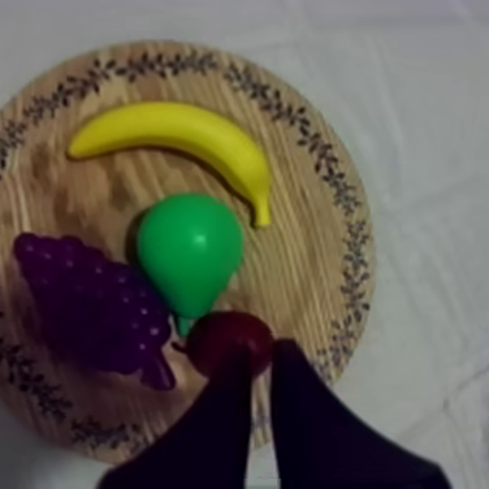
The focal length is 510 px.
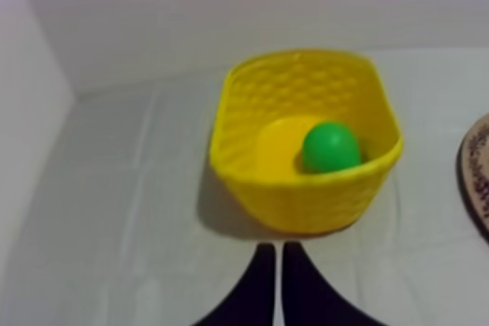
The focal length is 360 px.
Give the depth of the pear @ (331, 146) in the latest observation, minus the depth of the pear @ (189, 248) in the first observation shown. 97 millimeters
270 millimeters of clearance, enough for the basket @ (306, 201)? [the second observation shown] yes
